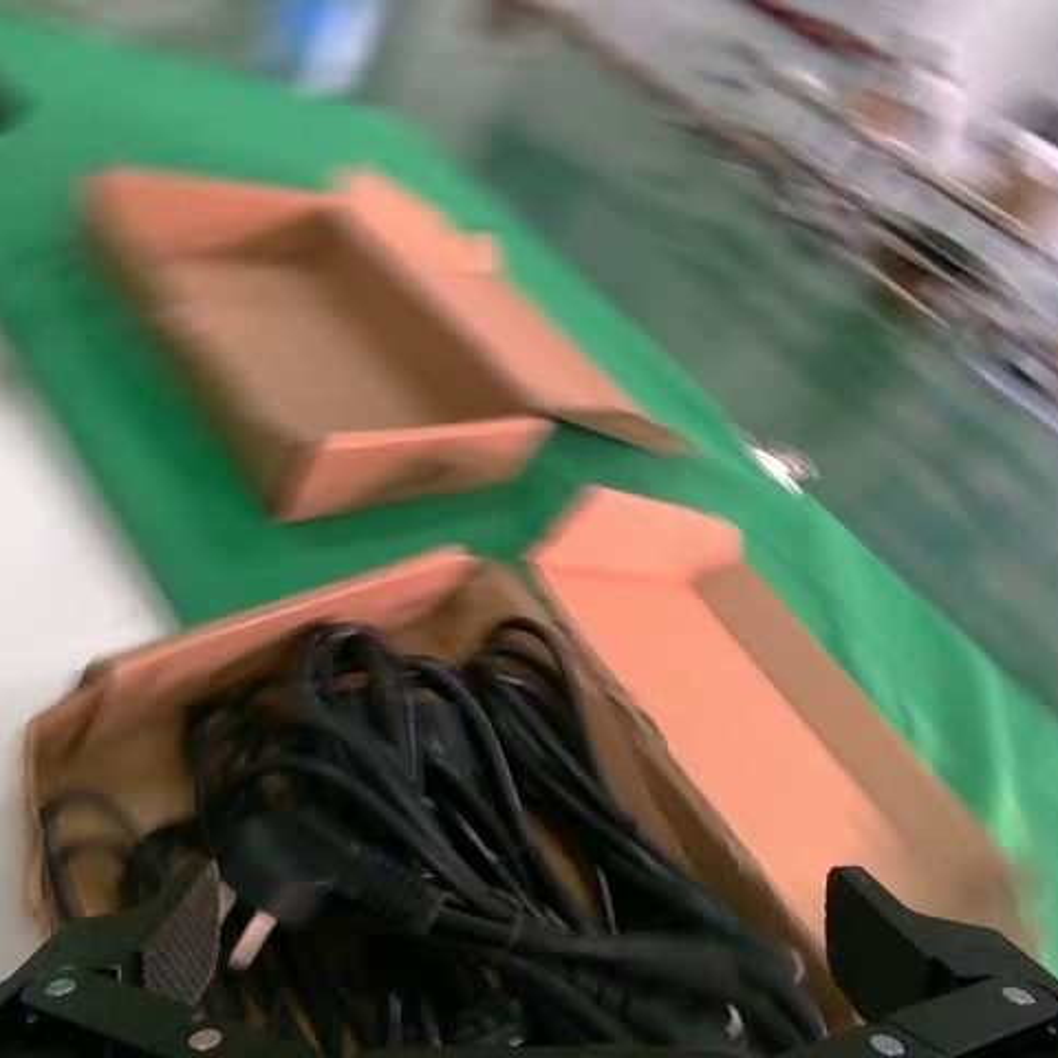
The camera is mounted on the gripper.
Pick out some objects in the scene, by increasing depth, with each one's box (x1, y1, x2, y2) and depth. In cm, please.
- black power cable: [42, 619, 822, 1058], 26.7 cm
- open cardboard box: [24, 492, 1027, 1025], 45.0 cm
- open cardboard box: [86, 170, 683, 520], 57.8 cm

